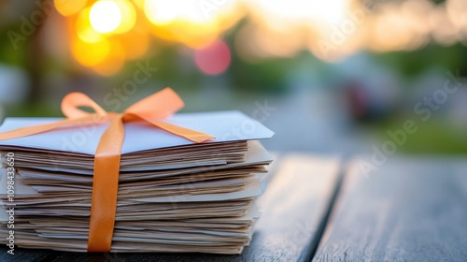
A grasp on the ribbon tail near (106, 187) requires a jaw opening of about 1.9 cm.
